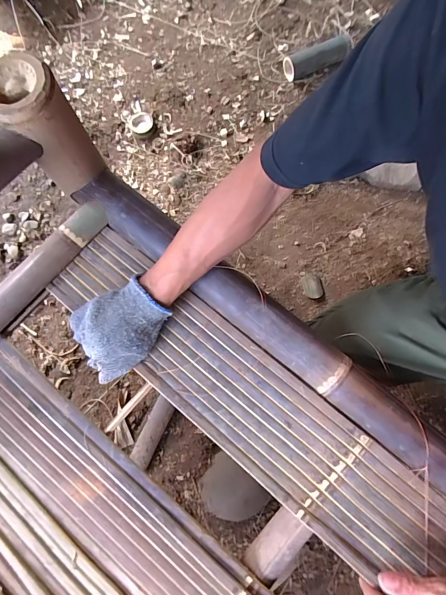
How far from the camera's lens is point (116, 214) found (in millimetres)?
500

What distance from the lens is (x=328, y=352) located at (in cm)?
44.7

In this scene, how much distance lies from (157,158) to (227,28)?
454mm

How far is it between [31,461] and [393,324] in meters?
0.53

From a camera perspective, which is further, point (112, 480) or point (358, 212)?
point (358, 212)

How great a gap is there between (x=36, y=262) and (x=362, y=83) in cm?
46.2

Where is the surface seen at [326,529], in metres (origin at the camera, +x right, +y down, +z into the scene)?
(0.127, 0.282, 0.412)

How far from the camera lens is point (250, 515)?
713 mm

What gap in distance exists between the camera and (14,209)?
0.85 m

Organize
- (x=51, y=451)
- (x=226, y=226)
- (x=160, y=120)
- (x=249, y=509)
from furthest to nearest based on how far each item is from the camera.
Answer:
(x=160, y=120) > (x=249, y=509) > (x=51, y=451) > (x=226, y=226)

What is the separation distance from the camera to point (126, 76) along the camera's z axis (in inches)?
35.95

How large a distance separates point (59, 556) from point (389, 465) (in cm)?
42.7

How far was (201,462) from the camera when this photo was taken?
2.445ft

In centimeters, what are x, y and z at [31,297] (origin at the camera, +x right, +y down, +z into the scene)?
(-28.0, -0.1, 49.7)

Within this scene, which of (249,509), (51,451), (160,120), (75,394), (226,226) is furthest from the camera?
(160,120)

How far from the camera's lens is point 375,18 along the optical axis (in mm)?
927

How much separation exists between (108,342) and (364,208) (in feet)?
2.30

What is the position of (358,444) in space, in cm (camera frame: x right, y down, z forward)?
(17.4, 18.9, 43.3)

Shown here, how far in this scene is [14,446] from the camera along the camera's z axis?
0.46m

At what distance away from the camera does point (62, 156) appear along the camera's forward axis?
0.43 meters

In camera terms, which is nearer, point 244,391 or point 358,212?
point 244,391

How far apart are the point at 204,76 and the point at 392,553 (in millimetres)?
1081

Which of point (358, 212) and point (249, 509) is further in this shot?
point (358, 212)
